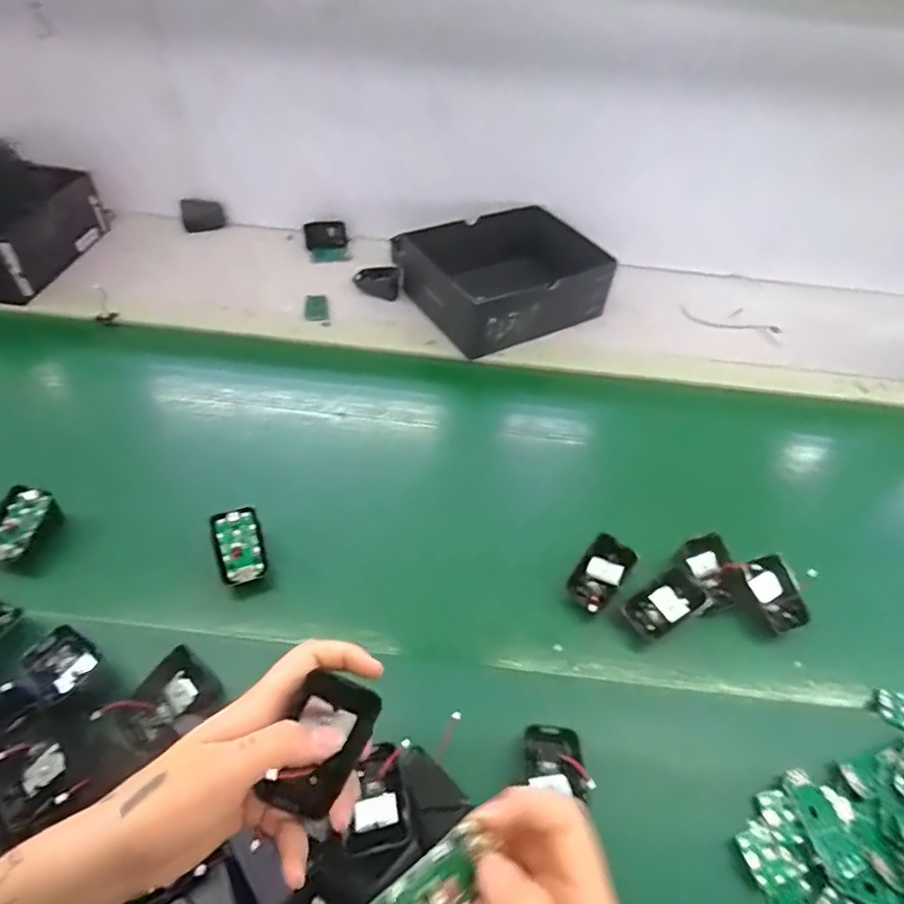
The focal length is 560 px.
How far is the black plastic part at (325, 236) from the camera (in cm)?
89.9
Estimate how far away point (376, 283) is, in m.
0.802
